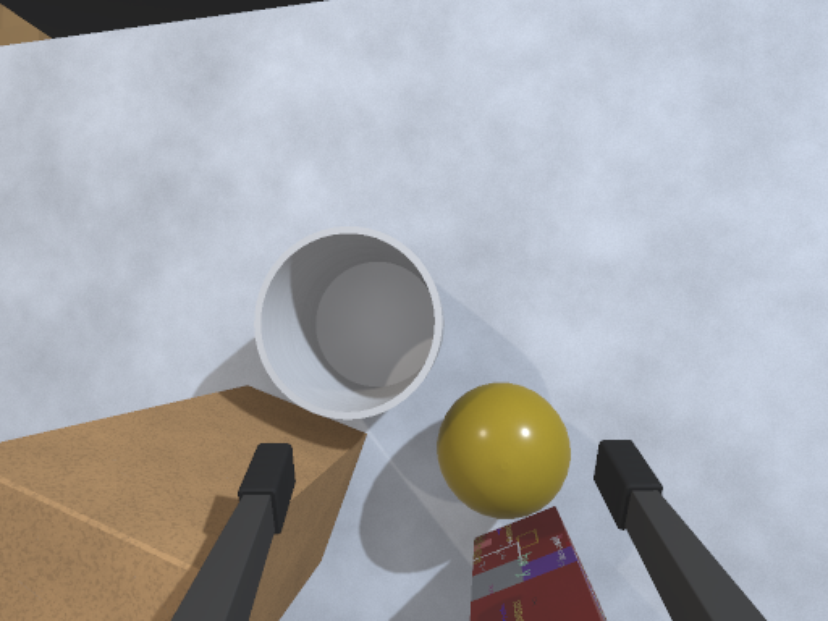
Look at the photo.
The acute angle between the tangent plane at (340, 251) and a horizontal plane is 86°.
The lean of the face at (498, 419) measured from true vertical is 54°.
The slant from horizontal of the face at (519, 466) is 11°.
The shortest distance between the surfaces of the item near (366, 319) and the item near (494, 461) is 1.7 cm.
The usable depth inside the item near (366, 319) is 5.7 cm.
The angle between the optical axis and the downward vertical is 8°.
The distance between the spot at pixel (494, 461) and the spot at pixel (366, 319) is 10.0 cm.
